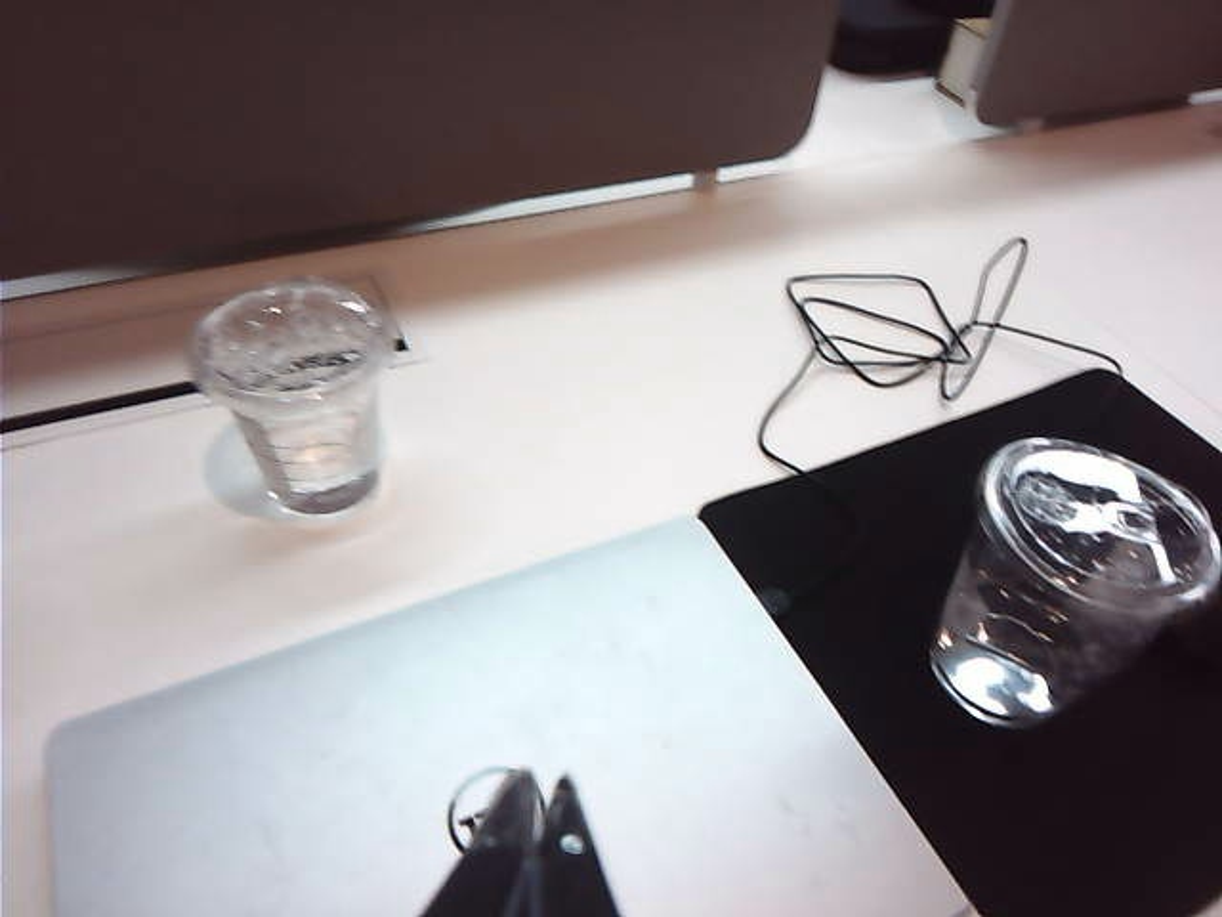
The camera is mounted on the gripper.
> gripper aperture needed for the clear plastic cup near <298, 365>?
88 millimeters
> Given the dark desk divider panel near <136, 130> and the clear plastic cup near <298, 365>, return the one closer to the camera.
The clear plastic cup
